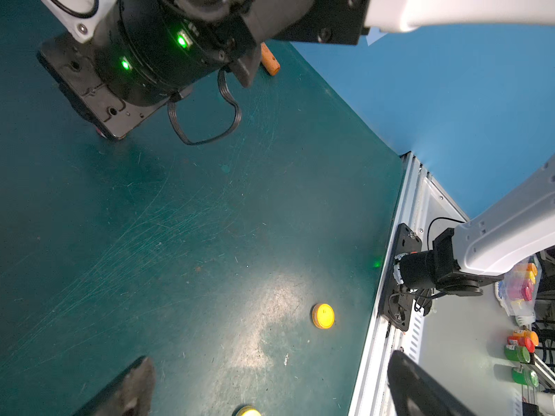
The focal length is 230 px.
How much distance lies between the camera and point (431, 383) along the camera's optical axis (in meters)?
0.069

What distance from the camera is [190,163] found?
1.021 ft

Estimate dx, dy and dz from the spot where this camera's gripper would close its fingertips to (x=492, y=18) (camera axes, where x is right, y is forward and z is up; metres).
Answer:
(0.089, 0.013, 0.129)

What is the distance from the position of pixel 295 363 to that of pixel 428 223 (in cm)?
46.4

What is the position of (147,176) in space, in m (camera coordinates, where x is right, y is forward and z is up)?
(-0.157, 0.278, 0.035)

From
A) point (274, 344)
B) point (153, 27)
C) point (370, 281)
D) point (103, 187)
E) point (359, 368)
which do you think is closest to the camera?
point (153, 27)

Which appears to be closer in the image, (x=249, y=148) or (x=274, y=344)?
(x=274, y=344)

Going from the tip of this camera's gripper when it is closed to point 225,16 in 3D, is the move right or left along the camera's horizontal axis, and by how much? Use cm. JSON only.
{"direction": "left", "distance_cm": 2.1}

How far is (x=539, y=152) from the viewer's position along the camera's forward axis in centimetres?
51.5

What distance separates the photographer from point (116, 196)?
255mm

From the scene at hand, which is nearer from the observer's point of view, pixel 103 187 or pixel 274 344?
pixel 103 187

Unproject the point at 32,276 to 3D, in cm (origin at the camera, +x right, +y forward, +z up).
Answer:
(-22.4, 20.0, -5.8)

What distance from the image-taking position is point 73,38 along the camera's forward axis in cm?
16.7

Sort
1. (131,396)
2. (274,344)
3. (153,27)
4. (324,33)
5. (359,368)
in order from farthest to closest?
(359,368) > (274,344) > (153,27) > (324,33) > (131,396)

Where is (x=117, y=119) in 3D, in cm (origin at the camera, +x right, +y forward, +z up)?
(-12.8, 18.7, 6.5)

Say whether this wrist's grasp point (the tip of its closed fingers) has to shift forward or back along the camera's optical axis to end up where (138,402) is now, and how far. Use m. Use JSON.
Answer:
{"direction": "back", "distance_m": 0.017}

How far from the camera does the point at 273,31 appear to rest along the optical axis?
0.113 metres

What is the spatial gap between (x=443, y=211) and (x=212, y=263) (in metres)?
0.619

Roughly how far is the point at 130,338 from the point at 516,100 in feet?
2.318

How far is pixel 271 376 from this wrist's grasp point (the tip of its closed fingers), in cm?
23.5

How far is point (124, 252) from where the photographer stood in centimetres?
24.2

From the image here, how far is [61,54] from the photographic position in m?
0.164

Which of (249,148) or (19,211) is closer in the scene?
(19,211)

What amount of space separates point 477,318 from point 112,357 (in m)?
0.738

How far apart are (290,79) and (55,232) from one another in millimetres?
423

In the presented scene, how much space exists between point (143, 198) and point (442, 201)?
0.699 meters

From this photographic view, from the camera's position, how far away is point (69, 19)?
0.160 meters
